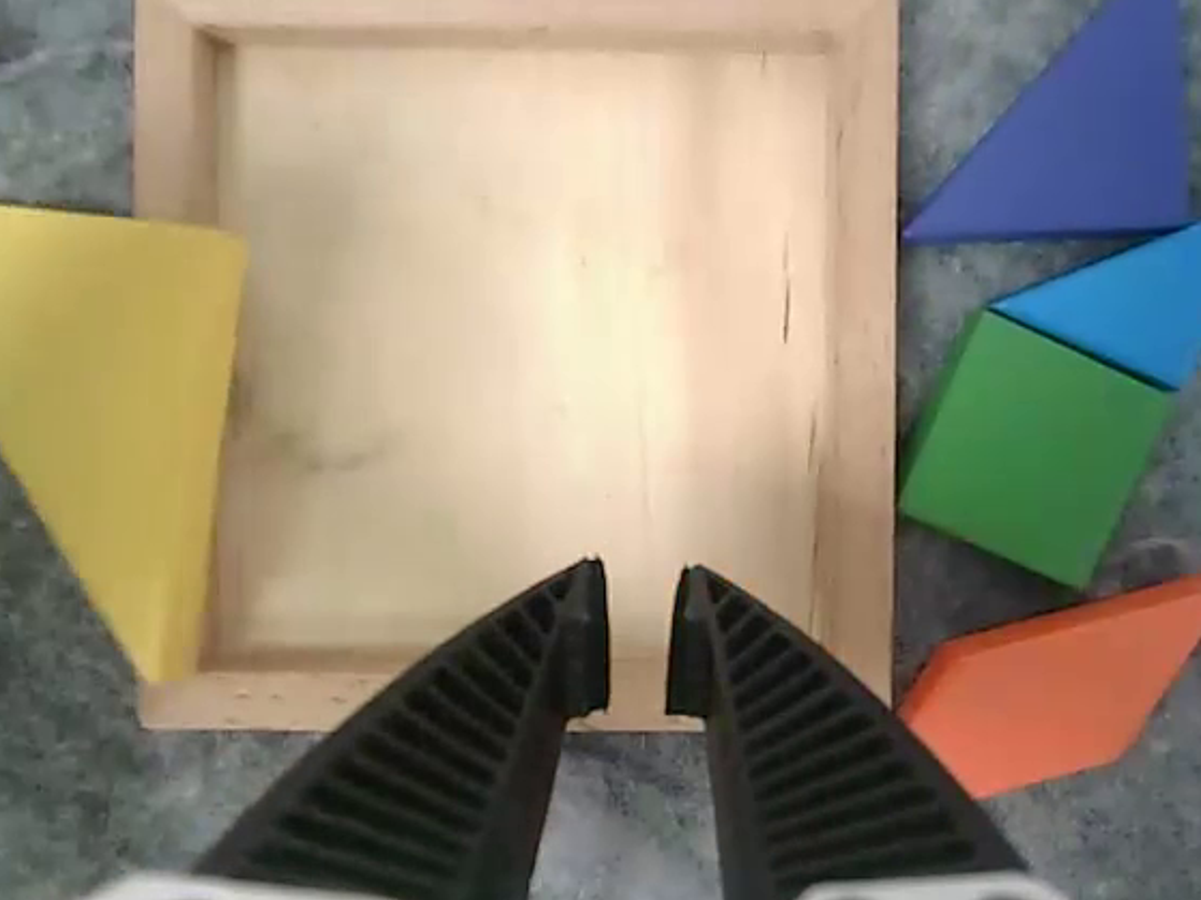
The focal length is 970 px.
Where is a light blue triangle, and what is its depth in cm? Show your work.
Position in the image: (1150, 288)
Endpoints: (1122, 253), (1175, 389)
Size in the image = sqrt((1175 - 1122)**2 + (389 - 253)**2) = 146 px
Real size ~ 2.4 cm
Distance from the camera = focal length * real size / size in the image = 970 * 2.4 / 146 = 15.9 cm
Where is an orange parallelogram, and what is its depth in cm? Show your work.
Position in the image: (1062, 677)
Endpoints: (1054, 612), (1096, 765)
Size in the image = sqrt((1096 - 1054)**2 + (765 - 612)**2) = 159 px
Real size ~ 2.6 cm
Distance from the camera = focal length * real size / size in the image = 970 * 2.6 / 159 = 15.9 cm
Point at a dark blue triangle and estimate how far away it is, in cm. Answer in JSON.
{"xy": [1086, 127], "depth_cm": 16.0}
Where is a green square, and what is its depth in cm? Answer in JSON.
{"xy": [1030, 441], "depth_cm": 15.9}
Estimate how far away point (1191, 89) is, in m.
0.169
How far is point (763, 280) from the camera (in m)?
0.166
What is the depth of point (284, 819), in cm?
8.3
